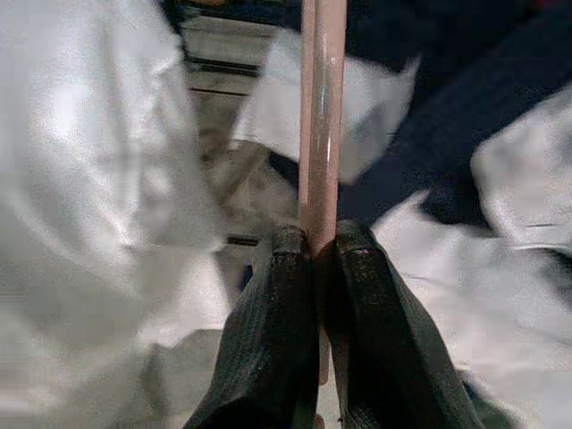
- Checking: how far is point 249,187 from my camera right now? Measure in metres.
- Somewhere near 0.999m.
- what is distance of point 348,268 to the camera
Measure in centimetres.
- Estimated at 7.0cm.
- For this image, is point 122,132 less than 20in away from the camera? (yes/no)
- Yes.
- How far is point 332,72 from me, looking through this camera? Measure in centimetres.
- Looks like 7.7cm.
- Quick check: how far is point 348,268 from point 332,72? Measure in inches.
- Close to 1.6in.
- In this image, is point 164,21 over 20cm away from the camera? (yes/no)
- Yes.
